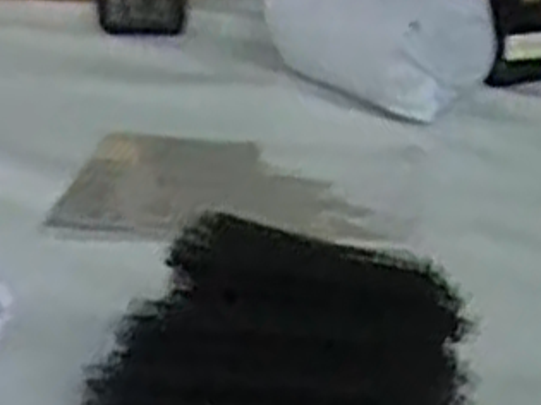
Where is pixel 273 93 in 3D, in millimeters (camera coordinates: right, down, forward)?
(3, -103, 1158)

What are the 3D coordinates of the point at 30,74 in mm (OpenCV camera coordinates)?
(-262, -140, 1357)

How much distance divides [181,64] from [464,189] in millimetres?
387

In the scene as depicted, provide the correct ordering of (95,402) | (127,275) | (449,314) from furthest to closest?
(127,275) → (449,314) → (95,402)

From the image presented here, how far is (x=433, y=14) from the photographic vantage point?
1.01m

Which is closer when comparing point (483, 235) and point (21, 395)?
point (21, 395)

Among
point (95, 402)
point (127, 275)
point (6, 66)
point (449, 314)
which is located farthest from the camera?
point (6, 66)

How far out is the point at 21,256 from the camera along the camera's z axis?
855 millimetres

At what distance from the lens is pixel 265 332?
631mm

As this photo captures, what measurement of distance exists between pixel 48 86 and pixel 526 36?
20.82 inches

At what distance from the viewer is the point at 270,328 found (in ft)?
2.08

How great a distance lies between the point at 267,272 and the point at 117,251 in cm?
21.5

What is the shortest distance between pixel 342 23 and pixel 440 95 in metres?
0.11

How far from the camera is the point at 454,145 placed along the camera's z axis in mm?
1026

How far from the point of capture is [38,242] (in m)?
0.87

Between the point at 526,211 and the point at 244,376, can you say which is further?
the point at 526,211

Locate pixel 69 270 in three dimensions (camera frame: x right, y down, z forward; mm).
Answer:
(-135, 46, 830)

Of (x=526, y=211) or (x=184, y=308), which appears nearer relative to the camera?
(x=184, y=308)

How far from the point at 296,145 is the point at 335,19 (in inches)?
5.26

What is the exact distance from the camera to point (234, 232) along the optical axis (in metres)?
0.68

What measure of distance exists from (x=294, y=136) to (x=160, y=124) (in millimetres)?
186

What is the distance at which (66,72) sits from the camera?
133.4 centimetres

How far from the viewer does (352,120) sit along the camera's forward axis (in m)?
1.08
